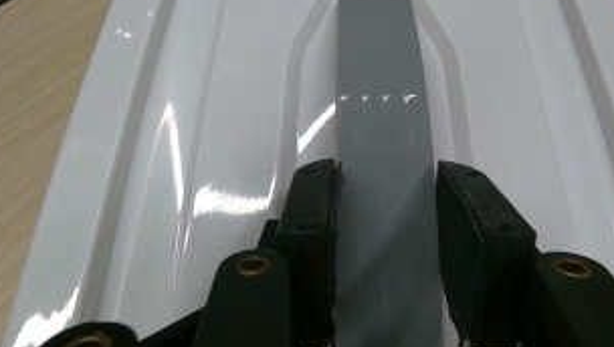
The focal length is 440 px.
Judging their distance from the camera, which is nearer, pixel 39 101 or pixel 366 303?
pixel 366 303

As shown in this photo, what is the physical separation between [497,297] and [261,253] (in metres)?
0.04

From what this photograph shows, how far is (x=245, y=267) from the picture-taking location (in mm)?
74

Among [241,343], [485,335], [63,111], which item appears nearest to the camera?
[241,343]

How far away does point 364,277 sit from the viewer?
9.6 centimetres

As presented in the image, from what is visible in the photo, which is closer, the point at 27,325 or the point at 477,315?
the point at 477,315

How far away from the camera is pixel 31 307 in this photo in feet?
0.33

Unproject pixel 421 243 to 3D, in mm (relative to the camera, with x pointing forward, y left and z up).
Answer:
(100, -27, -16)

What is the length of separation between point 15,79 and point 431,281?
0.32 metres

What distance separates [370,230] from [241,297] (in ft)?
0.15

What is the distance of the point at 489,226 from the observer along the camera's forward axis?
0.07m

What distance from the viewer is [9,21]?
1.110ft

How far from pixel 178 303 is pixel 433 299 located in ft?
0.22

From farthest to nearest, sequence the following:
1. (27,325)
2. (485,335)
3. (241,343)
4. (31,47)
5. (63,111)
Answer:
1. (31,47)
2. (63,111)
3. (27,325)
4. (485,335)
5. (241,343)

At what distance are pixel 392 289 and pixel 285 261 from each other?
0.03 metres

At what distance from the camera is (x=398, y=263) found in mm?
97

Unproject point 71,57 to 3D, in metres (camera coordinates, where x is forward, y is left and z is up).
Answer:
(0.320, 0.162, 0.080)

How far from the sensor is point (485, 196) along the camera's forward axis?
0.09 m

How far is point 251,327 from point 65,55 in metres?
0.32

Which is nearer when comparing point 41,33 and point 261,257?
point 261,257

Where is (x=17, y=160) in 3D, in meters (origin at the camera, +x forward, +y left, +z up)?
(0.284, 0.175, 0.008)

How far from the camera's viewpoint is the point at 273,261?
0.07 metres

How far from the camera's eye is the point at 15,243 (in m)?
0.26
